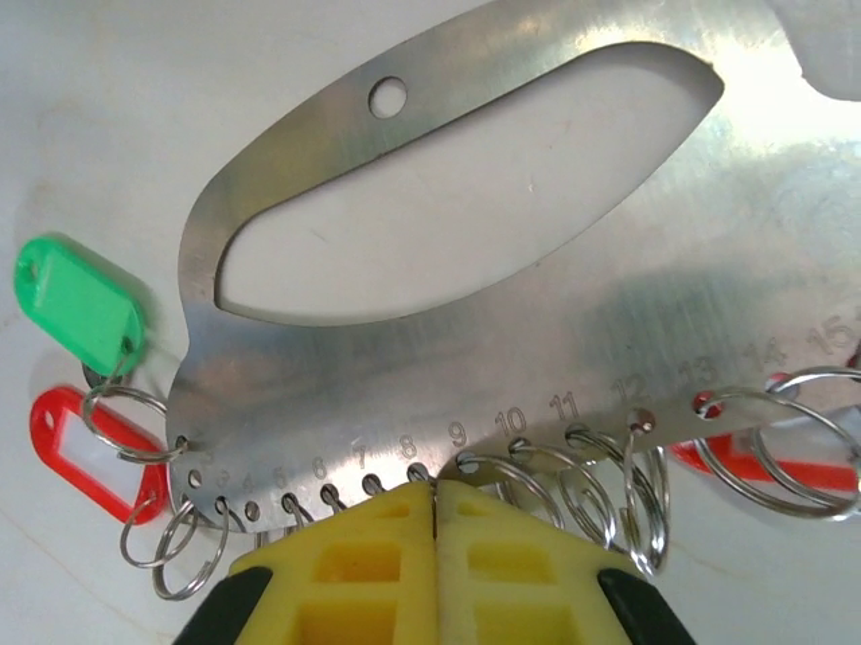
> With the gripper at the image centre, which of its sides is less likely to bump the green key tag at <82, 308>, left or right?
right
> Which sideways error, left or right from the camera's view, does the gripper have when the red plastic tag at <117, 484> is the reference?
right
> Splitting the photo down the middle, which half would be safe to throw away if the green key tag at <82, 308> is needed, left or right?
right
